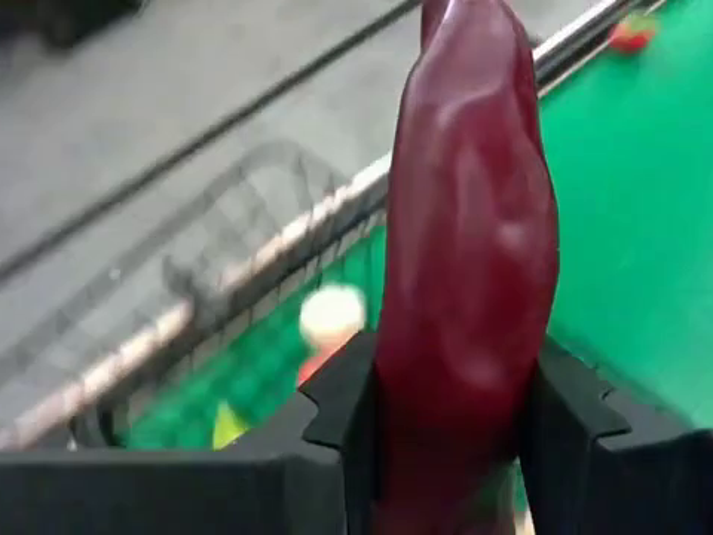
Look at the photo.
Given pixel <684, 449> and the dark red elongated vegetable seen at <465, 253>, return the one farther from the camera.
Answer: the dark red elongated vegetable seen at <465, 253>
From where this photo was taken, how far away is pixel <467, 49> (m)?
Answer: approximately 0.085 metres
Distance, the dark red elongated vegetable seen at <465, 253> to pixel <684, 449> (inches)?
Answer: approximately 1.6 inches
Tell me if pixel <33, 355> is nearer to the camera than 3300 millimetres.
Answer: yes
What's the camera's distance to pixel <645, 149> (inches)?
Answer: approximately 15.4 inches
